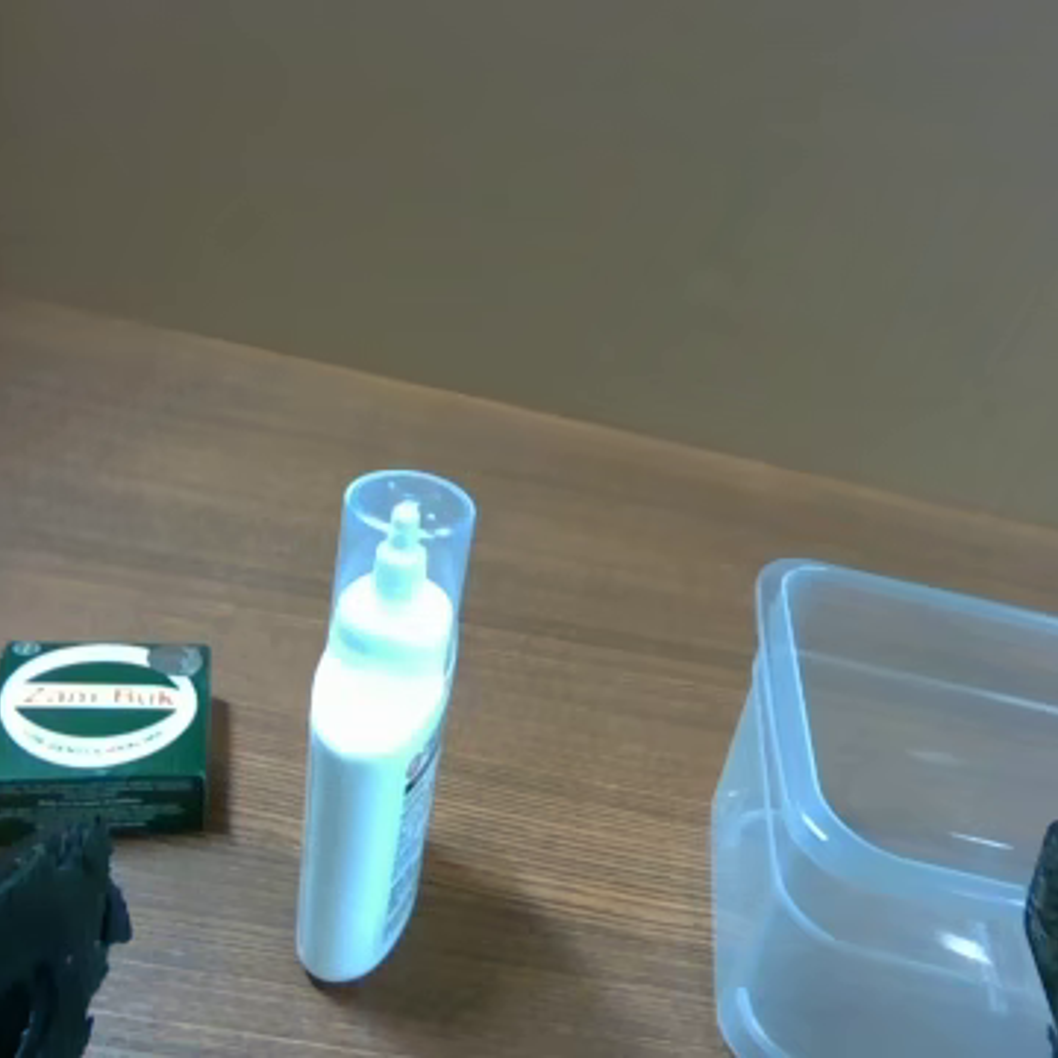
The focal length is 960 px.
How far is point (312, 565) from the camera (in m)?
0.421
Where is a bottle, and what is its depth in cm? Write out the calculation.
Location: (383, 674)
Edge pixels: (310, 716), (438, 737)
Span in the image = √((438 − 310)² + (737 − 716)²) = 130 px
Actual span ≈ 2.9 cm
Distance = focal length × actual span ÷ span in the image = 960 × 2.9 ÷ 130 = 21.4 cm
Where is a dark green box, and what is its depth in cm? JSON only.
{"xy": [89, 750], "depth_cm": 27.5}
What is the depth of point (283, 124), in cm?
53.6
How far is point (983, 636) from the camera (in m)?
0.308
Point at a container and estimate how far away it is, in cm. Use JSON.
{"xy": [959, 718], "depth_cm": 32.9}
